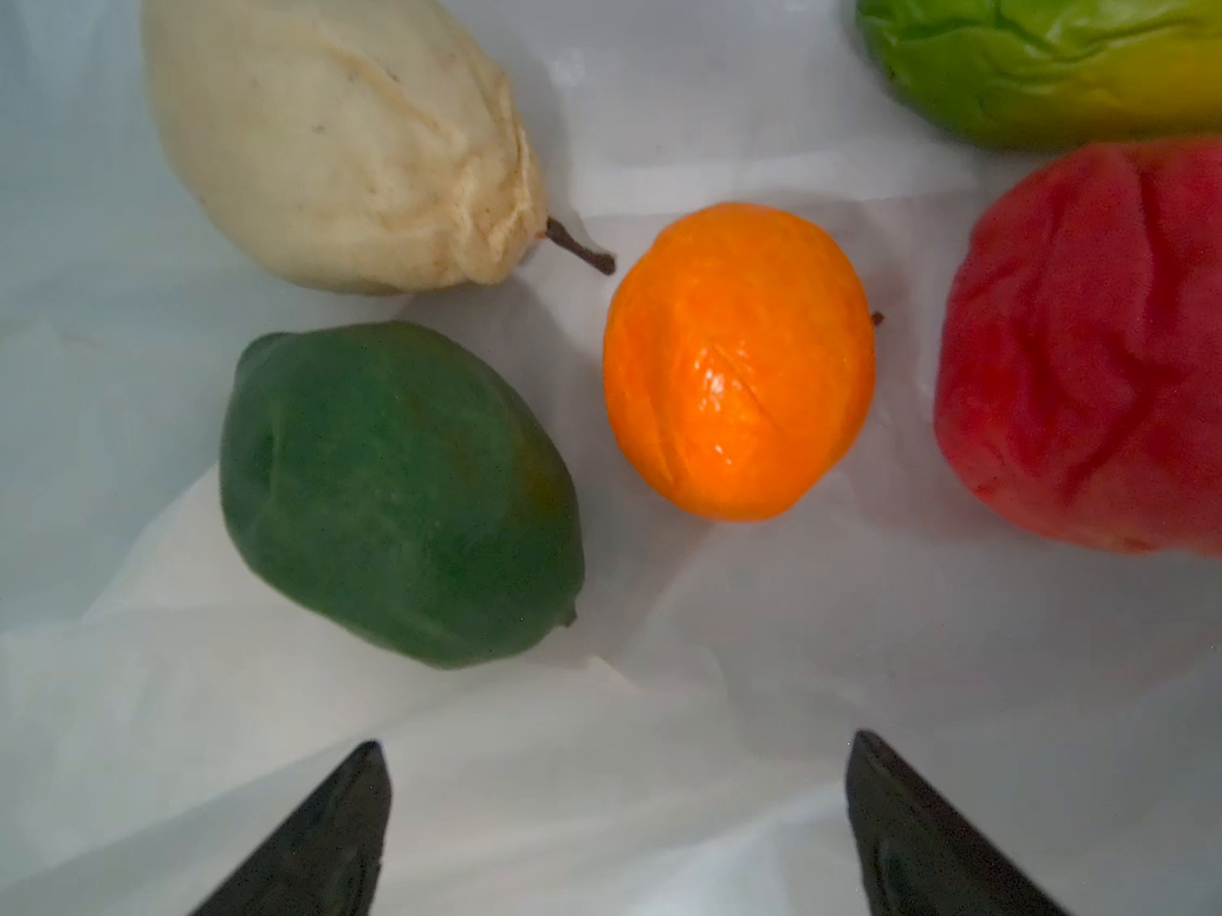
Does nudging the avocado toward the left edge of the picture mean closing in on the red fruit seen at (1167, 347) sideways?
No
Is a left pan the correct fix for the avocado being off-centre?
Yes
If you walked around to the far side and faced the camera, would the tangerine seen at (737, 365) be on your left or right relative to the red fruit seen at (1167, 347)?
Right
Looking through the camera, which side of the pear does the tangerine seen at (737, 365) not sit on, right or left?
Left
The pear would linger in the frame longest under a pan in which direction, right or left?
Left
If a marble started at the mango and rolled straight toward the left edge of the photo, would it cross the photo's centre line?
Yes
